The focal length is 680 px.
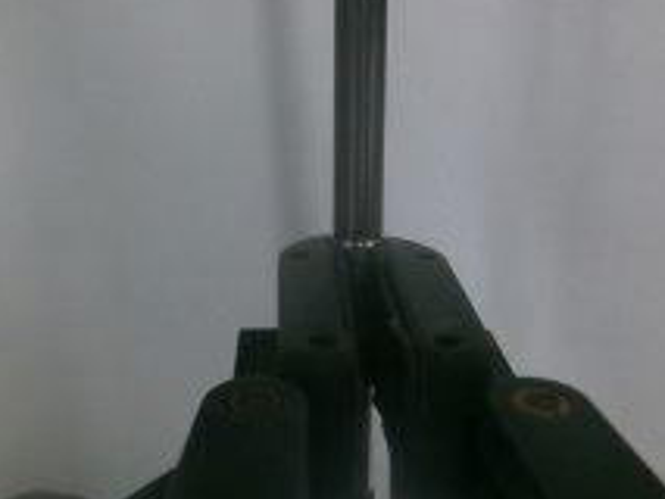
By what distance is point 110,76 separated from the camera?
0.172m

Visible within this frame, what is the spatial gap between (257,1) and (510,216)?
0.083 meters

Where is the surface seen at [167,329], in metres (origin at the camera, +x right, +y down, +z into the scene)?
(-0.043, 0.020, 0.172)

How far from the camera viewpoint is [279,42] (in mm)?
170

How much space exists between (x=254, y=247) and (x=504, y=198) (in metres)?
0.063

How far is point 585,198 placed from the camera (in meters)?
0.169

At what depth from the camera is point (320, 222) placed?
0.171 meters

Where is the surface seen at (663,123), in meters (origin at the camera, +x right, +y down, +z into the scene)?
(0.080, -0.031, 0.168)

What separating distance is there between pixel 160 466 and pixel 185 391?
0.021m

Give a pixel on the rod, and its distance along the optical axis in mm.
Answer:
(357, 51), 78 mm

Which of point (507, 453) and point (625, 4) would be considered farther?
point (625, 4)

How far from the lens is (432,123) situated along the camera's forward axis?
0.170 m

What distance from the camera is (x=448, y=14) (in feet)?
0.555

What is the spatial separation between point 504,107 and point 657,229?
1.85 inches

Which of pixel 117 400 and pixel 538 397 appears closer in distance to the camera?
pixel 538 397

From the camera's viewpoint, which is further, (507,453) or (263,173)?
(263,173)

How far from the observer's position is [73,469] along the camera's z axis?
173 mm

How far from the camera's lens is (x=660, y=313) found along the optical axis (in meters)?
0.168
